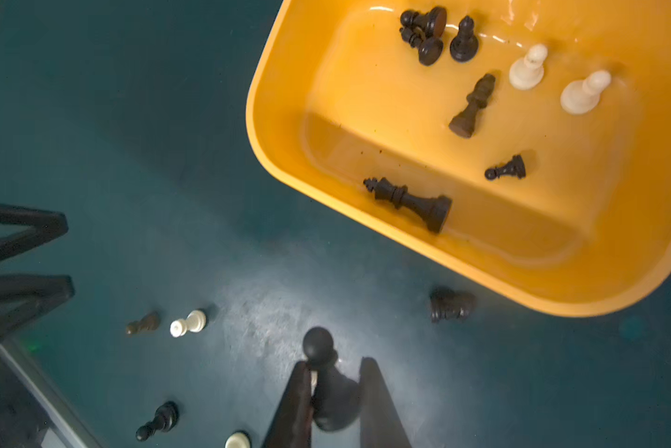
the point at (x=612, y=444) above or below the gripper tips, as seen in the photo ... below
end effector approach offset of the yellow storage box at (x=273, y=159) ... 13.9 centimeters
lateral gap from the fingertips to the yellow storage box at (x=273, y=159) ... left: 3.6 centimeters
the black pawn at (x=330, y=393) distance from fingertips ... 0.8 centimeters
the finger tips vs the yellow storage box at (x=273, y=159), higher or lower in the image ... lower
